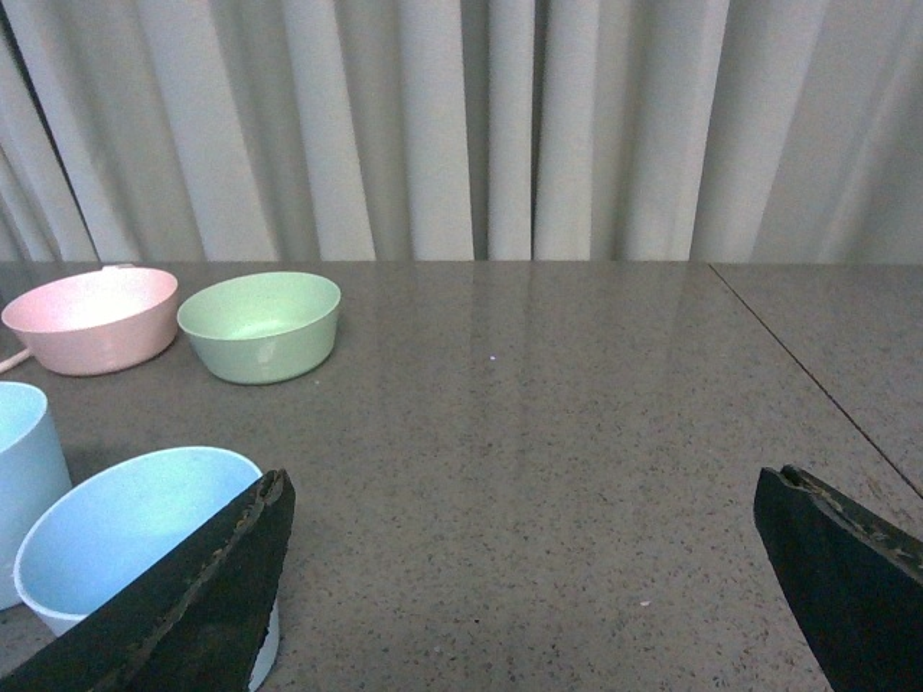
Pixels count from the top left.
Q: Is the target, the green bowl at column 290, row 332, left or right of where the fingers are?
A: Left, as far as I can tell.
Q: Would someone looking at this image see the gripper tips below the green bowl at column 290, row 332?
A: Yes.
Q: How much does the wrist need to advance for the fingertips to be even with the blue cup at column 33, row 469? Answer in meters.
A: About 0.111 meters.
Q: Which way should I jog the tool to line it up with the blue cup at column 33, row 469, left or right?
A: Pretty sure it's left.
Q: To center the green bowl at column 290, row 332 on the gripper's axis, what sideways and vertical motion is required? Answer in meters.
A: Shift 0.128 meters left and 0.117 meters down.
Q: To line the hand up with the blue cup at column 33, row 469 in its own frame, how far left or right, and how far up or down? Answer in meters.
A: You'd move 0.193 meters left and 0.097 meters down.
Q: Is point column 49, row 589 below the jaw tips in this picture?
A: Yes.
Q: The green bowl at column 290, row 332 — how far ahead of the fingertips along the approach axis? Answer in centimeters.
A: About 27.5 centimeters, forward only.
